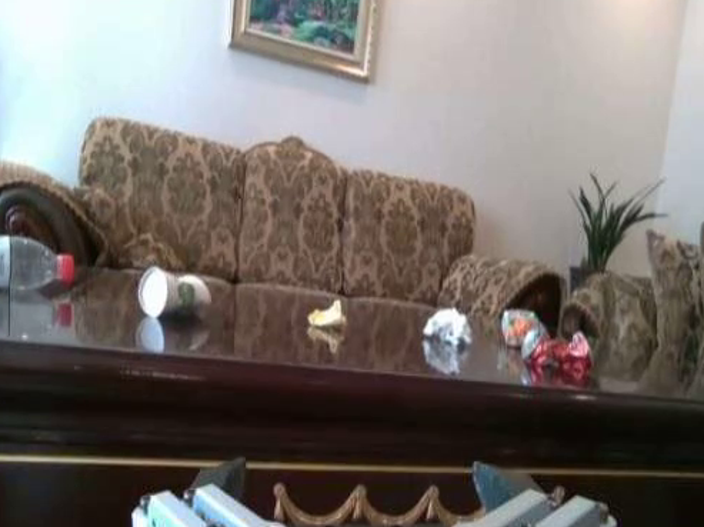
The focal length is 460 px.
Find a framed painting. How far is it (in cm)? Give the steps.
Location: (304, 19)
Edge pixels: (231, 14), (376, 26)
Size in pixels = √((376 − 231)² + (26 − 14)²) = 145 px
True size ≈ 81.3 cm
Depth = focal length × true size / size in pixels = 460 × 81.3 / 145 = 257.9 cm
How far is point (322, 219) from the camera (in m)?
2.39
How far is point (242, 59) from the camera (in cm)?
252.7
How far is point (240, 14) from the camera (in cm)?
249.4
